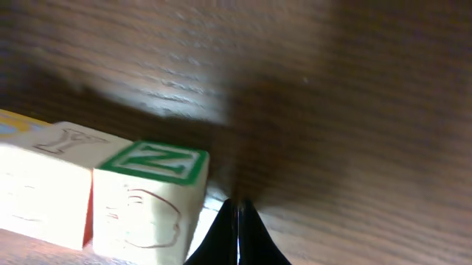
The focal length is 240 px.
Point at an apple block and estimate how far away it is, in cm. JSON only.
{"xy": [51, 155], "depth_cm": 7.0}
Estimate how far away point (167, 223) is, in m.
0.071
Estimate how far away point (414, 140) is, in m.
0.088
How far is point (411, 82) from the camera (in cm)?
8.3
